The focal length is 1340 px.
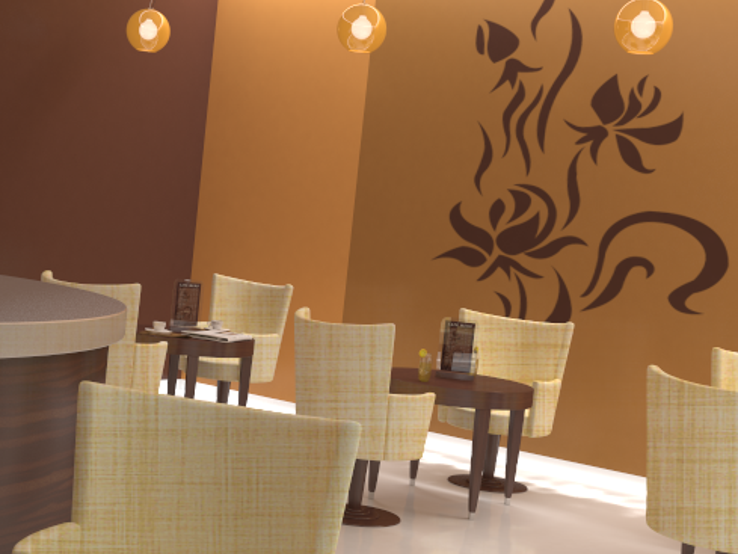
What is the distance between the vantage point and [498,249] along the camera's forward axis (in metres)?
8.97

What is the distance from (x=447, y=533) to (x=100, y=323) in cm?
297

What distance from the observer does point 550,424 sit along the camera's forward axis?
7.91 m

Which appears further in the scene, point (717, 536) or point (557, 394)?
point (557, 394)

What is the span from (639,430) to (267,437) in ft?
17.8

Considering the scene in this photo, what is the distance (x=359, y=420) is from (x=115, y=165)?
4085 mm

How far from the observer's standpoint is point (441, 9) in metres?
9.28

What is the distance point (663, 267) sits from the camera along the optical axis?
27.3 ft

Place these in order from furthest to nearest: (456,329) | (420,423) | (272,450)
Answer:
(456,329) > (420,423) > (272,450)

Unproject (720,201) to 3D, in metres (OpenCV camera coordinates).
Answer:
(2.09, -0.45, 8.11)

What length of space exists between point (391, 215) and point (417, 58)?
1108mm

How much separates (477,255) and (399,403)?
2788 millimetres

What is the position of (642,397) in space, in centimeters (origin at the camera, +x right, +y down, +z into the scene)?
(168, 75, 836)

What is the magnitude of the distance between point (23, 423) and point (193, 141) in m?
6.74

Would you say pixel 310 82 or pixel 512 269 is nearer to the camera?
pixel 512 269

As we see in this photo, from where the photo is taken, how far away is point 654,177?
8.36 meters

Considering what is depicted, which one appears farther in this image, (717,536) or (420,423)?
(420,423)

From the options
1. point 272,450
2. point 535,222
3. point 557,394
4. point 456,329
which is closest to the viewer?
point 272,450

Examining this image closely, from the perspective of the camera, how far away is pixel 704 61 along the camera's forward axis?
8196 millimetres

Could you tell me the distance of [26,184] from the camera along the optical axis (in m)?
9.02

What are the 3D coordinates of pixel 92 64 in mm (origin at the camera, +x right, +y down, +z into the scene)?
(-1963, -1513, 9438)

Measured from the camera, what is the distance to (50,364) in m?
3.95

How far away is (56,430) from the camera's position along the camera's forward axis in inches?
159
